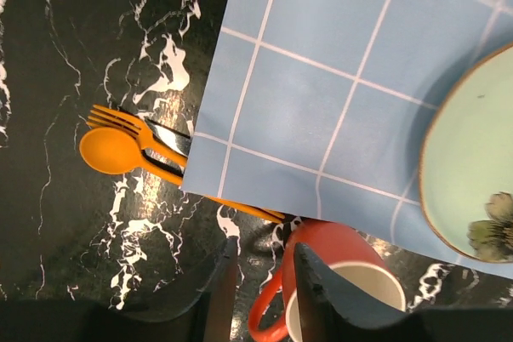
Q1. Which way is the cup seen at [335, 242] from the gripper, left or right?
A1. right

Q2. How much left-right adjustment before the fingers are lined up with the plate seen at [479, 170]?
A2. right by 19.0 cm

Q3. Report the distance the plate seen at [479, 170] lies ahead of the fingertips along the gripper's heading.
A3. 13.7 cm

Q4. What's the distance from my viewpoint to the cup seen at [335, 242]?
A4. 23.7 cm

